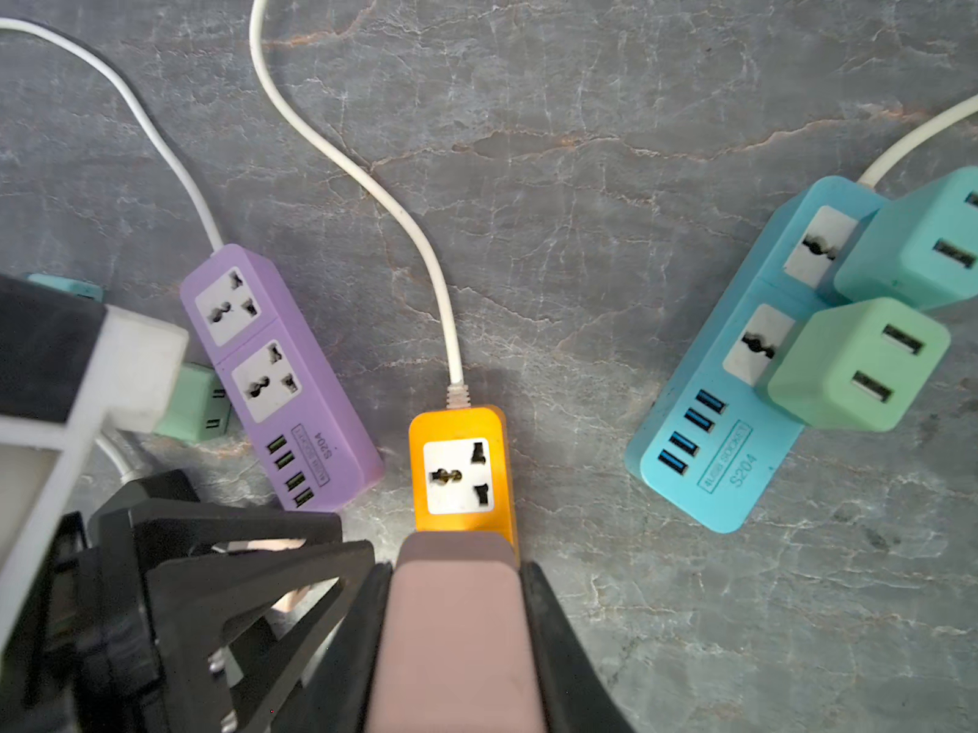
If you stood facing the lens, would the pink plug located at <455, 634> be on your right compared to the purple strip located at <277, 374>? no
Which would a lidar pulse from the camera bounce back from later: the purple strip located at <277, 374> or the green plug located at <855, 362>? the purple strip
If this photo were flipped horizontally, left to right, would the pink plug located at <455, 634> be on the right or left side of the green plug located at <855, 362>? right
Suppose the picture is reflected across a vertical line. Would the purple strip located at <277, 374> then sit to the right or left of the orange socket strip located at <458, 422>? right
To nest the blue strip located at <709, 407> onto the orange socket strip located at <458, 422>, which horizontal direction must the blue strip located at <709, 407> move as the camera sees it: right or left? left
